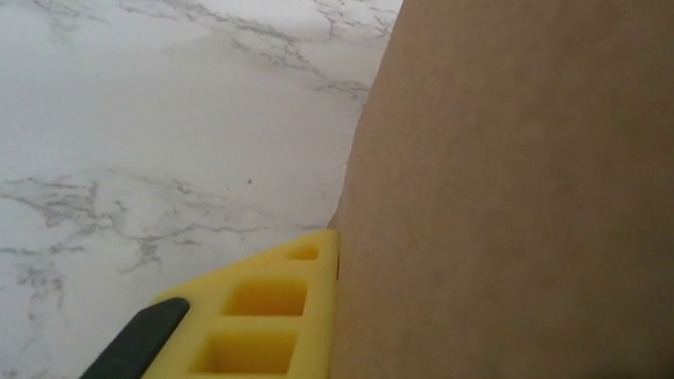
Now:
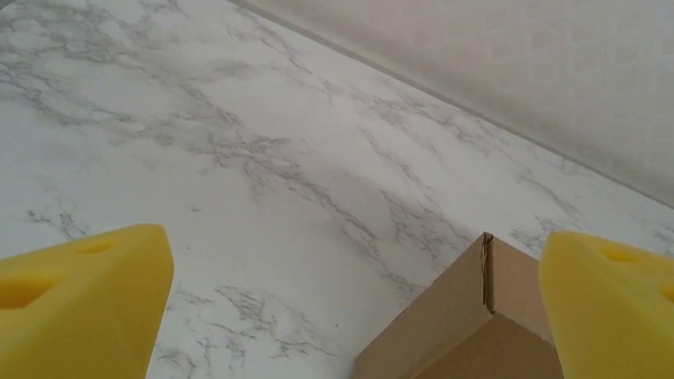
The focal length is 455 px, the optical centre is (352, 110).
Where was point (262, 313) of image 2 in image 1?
[94, 204]
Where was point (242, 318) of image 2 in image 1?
[52, 223]
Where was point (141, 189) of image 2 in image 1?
out of view
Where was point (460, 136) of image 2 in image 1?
out of view
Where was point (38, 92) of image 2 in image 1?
out of view
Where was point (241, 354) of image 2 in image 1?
[55, 285]
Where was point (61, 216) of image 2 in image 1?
out of view
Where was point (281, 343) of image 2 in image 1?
[143, 241]
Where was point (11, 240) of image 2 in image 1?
out of view
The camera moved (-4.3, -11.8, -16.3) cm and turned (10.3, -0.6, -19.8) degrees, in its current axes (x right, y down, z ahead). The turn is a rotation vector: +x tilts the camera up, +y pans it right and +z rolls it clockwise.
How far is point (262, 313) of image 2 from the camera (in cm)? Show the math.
In image 1: (94, 204)
Lens distortion: small
Corrected for the turn = (94, 204) rotated by (-10.3, 0.6, 19.8) degrees = (60, 193)
Shift in x = 60 − 262 = -202 px
Pixels from centre = 60 − 352 = -292 px
Depth = (focal length × move right − pixels from centre × move ahead) / shift = (455 × (-4.3) − (-292) × (-16.3)) / (-202) = (-1956.5 − 4759.6) / (-202) = -6716.1 / (-202) = 33.2 cm
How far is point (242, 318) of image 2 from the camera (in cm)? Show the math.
In image 1: (52, 223)
Lens distortion: small
Corrected for the turn = (52, 223) rotated by (-10.3, 0.6, 19.8) degrees = (11, 197)
Shift in x = 11 − 242 = -231 px
Pixels from centre = 11 − 352 = -341 px
Depth = (focal length × move right − pixels from centre × move ahead) / shift = (455 × (-4.3) − (-341) × (-16.3)) / (-231) = (-1956.5 − 5558.3) / (-231) = -7514.8 / (-231) = 32.5 cm
